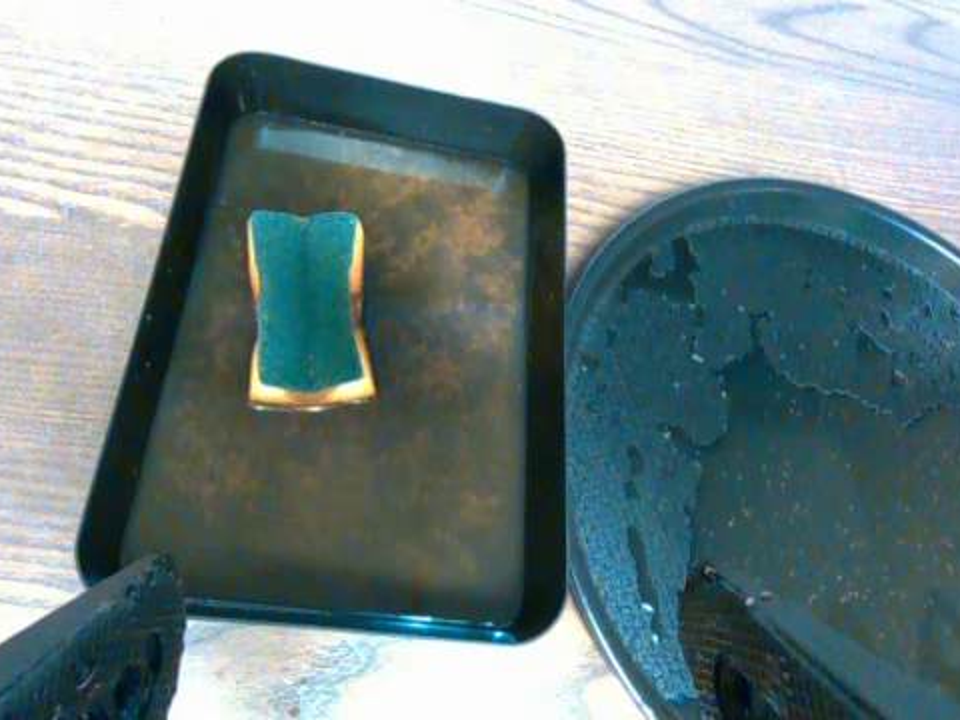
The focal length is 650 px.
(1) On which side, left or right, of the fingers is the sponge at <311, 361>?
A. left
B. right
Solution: A.
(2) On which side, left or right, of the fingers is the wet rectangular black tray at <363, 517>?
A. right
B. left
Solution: B.
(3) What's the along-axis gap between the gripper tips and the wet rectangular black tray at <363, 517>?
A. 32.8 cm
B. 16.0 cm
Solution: B.
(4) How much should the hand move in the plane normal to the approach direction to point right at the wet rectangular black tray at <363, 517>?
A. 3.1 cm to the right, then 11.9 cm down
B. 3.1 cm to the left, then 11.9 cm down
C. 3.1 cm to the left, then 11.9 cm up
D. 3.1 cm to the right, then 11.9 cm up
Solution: B.
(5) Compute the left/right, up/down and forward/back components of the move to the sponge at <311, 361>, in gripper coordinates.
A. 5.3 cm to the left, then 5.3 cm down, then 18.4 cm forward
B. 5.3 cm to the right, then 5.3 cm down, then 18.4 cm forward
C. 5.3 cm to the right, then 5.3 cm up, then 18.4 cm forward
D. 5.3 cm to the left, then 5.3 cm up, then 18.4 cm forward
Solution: A.
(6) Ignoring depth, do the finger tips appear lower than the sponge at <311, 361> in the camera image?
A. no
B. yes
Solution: B.
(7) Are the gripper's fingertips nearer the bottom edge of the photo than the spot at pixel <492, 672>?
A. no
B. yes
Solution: A.
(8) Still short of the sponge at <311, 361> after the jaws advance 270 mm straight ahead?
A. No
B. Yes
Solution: A.
